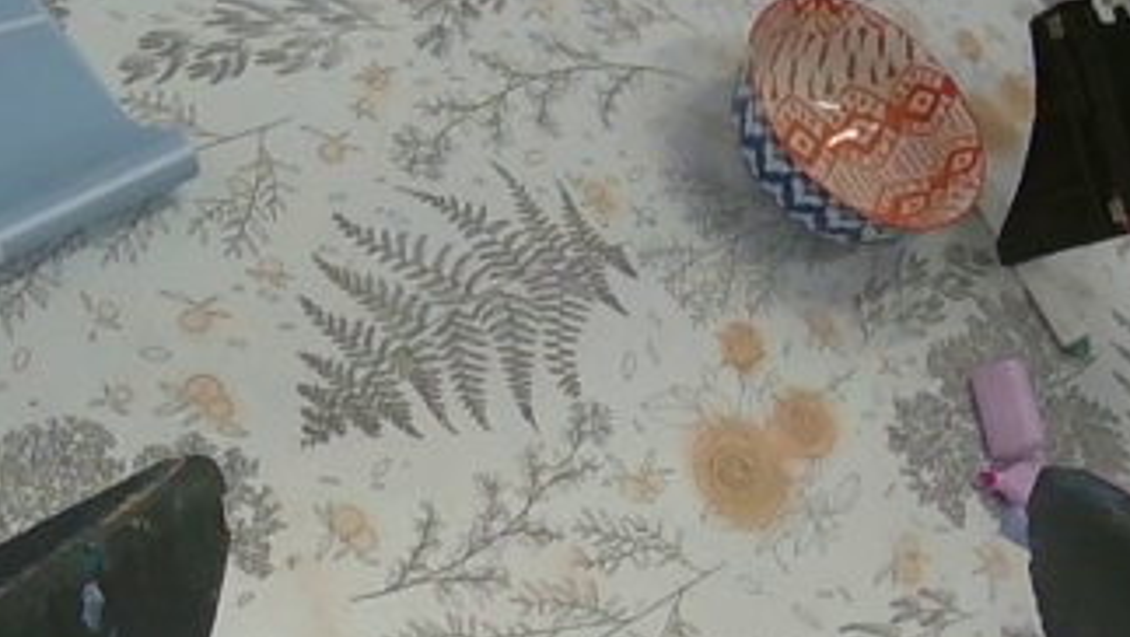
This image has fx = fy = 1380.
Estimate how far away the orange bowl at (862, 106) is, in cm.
56.7
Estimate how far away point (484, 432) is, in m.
0.463
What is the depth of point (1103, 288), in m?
0.677
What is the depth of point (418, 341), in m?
0.467
